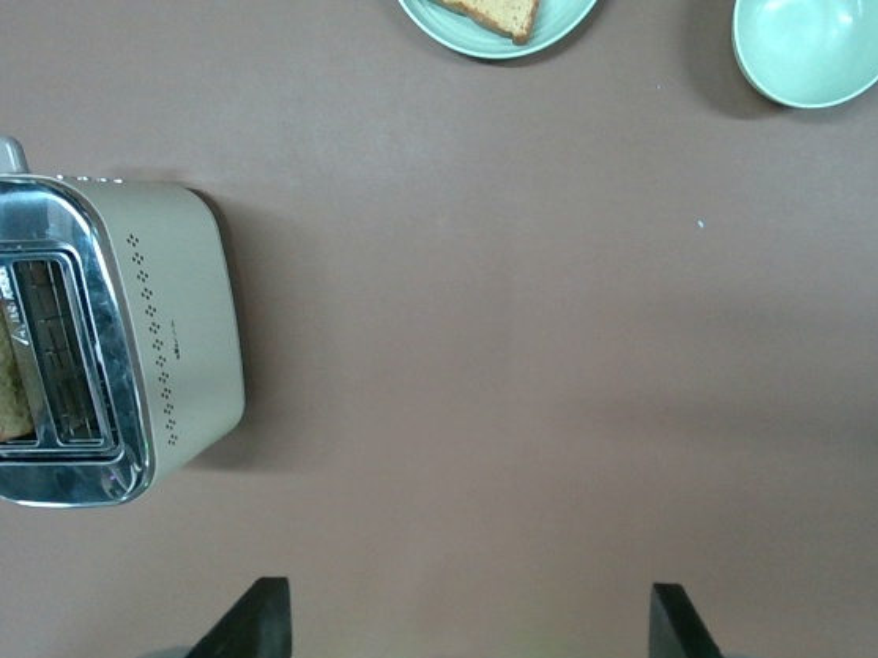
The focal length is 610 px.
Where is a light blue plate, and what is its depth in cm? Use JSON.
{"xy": [457, 35], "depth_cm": 52.4}
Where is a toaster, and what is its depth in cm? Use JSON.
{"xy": [120, 358], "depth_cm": 45.1}
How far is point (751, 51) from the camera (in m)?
0.506
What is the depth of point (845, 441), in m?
0.611
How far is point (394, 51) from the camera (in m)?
0.537
